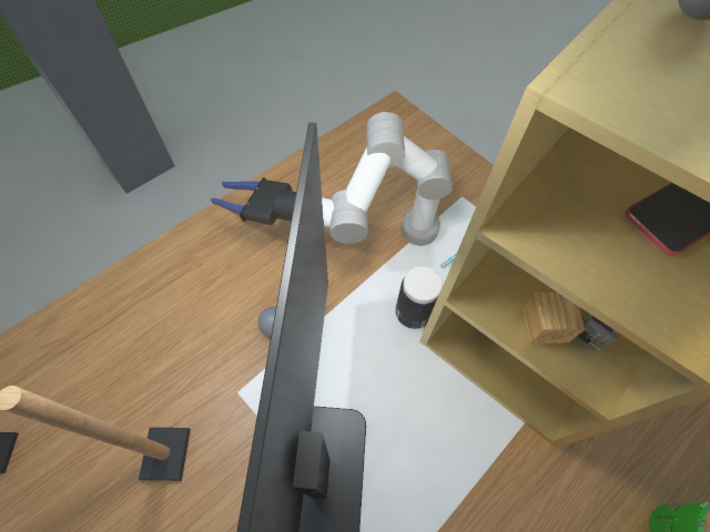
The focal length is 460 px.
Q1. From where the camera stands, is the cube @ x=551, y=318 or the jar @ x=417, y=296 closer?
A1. the cube

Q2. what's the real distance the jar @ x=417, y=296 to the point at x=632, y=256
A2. approximately 33 centimetres

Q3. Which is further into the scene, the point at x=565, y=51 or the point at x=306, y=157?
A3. the point at x=306, y=157

